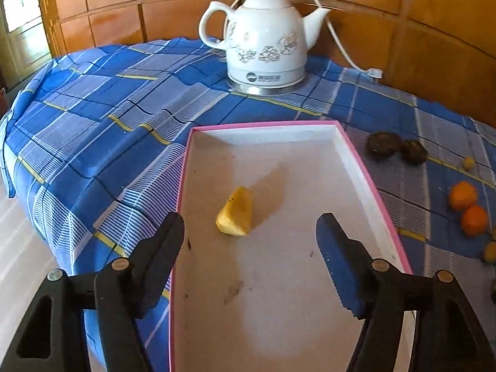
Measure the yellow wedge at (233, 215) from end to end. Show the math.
Actual span ~ 4.0 cm
Endpoints: (232, 235), (236, 188)
Apparent span = sqrt((236 - 232)**2 + (235 - 188)**2) = 47 px
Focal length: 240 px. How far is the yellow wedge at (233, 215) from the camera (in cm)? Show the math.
Depth = focal length * actual span / apparent span = 240 * 4.0 / 47 = 20.4 cm
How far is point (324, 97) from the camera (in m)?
0.397
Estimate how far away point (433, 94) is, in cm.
42.7
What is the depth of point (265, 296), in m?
0.168
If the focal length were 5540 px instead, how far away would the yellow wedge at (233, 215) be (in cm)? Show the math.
Depth = focal length * actual span / apparent span = 5540 * 4.0 / 47 = 471.5 cm
